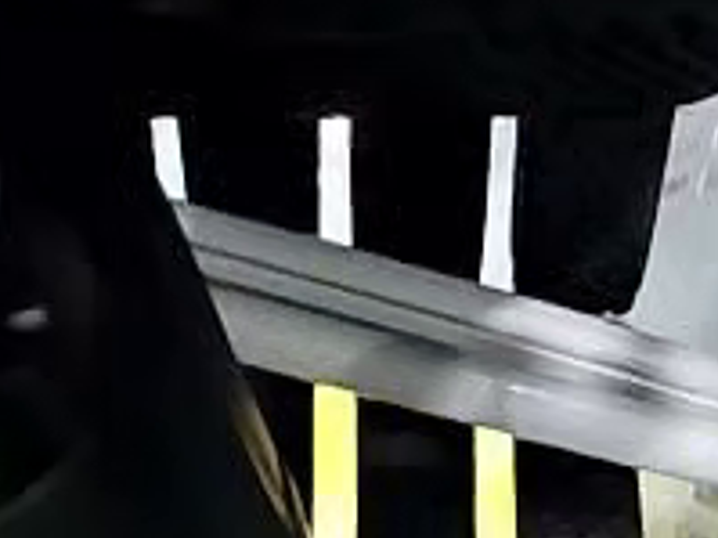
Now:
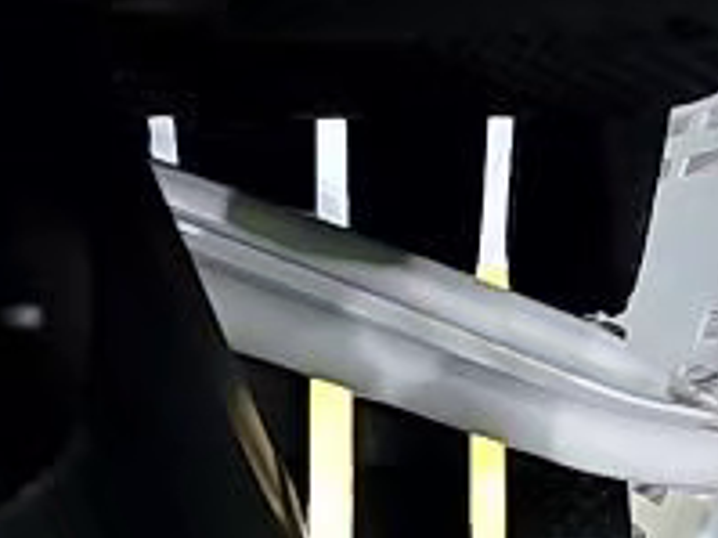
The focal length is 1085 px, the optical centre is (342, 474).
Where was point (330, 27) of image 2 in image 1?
on the gripper
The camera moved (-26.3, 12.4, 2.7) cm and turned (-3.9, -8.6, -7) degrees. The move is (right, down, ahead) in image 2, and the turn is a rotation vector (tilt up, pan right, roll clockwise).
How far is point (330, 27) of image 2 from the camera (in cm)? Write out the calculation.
In image 1: it moves with the camera, so can't triangulate
Depth by eye ≈ 6.1 cm
